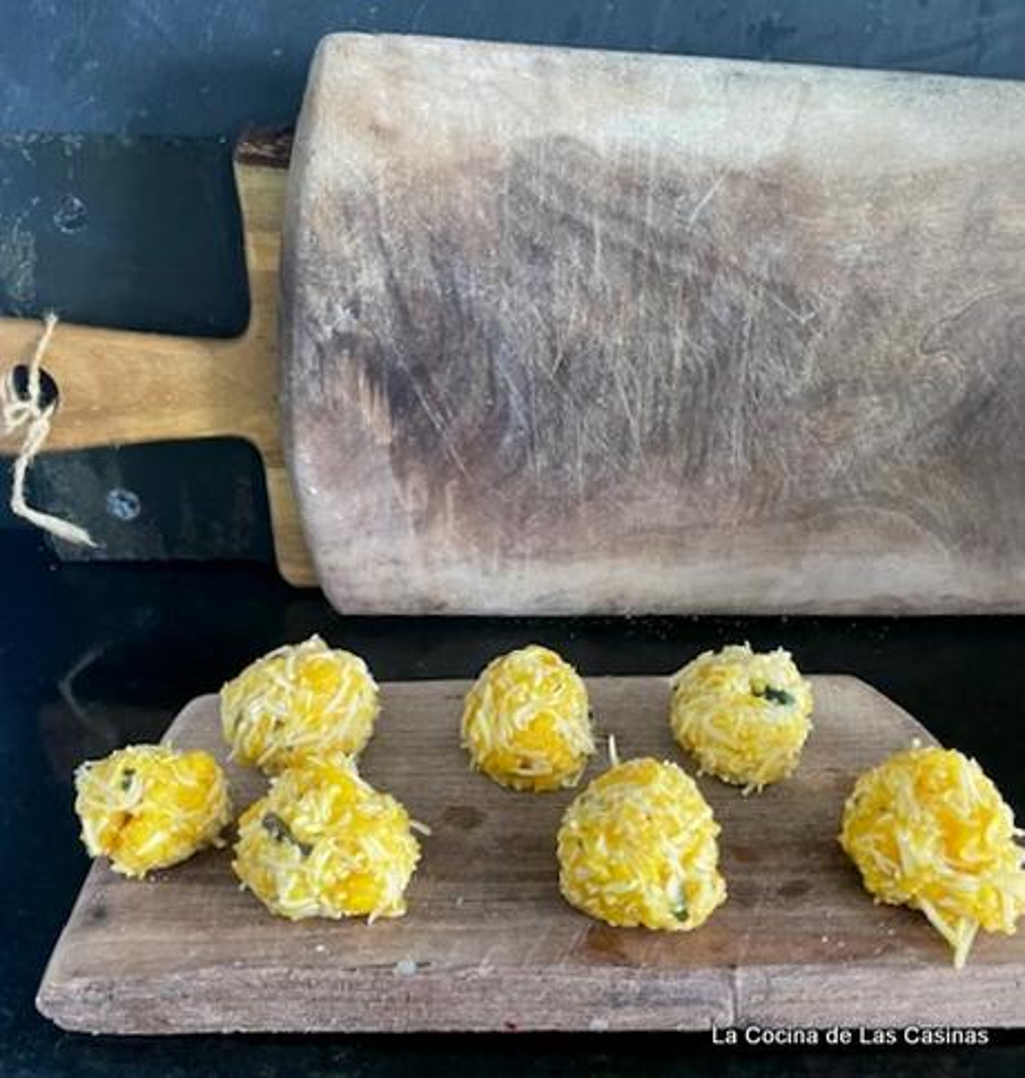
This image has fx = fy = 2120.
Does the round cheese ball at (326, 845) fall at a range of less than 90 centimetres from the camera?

yes

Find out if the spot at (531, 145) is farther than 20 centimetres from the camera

yes

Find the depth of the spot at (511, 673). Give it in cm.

52.7 centimetres

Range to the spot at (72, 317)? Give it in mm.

614 millimetres

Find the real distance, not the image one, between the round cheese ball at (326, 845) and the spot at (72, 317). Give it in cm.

20.7 centimetres

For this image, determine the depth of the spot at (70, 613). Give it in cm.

63.3 centimetres

